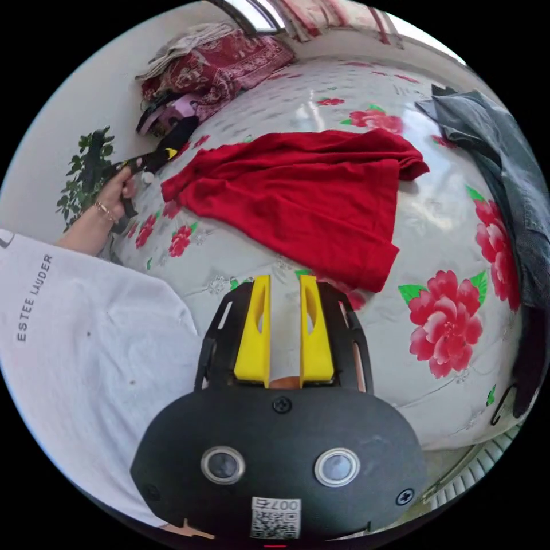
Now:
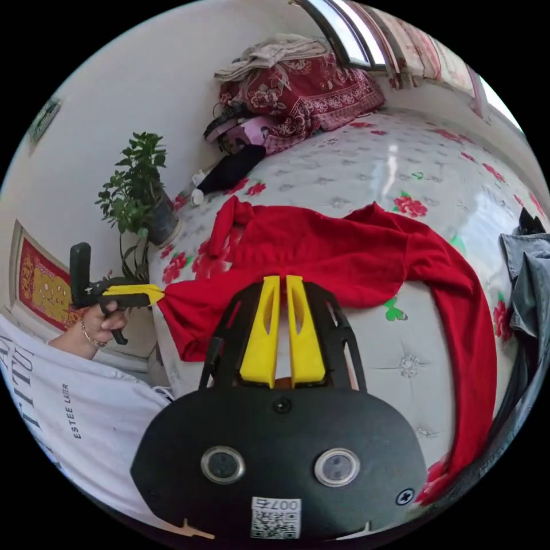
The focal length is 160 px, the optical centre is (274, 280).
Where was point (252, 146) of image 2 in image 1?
[186, 119]
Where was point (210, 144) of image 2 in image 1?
[144, 136]
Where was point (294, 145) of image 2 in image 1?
[223, 107]
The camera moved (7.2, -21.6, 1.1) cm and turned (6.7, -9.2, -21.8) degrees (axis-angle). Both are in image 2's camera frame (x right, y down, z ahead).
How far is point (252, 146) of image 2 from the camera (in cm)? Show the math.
Same point in image 1: (186, 119)
Lens distortion: too large to triangulate
Depth by eye ≈ 64.1 cm
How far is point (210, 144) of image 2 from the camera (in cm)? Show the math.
Same point in image 1: (144, 136)
Lens distortion: too large to triangulate
Depth by eye ≈ 79.6 cm
